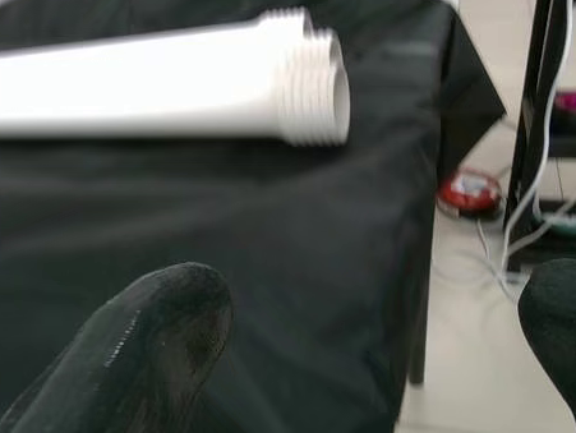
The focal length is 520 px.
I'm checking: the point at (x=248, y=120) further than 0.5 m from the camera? no
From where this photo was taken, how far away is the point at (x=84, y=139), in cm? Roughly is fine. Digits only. 37
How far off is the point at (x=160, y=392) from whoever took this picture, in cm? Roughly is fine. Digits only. 7
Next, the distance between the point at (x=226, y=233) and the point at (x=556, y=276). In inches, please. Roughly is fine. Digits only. 8
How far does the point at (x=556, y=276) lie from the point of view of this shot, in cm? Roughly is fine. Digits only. 9
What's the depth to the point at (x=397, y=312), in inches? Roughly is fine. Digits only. 9
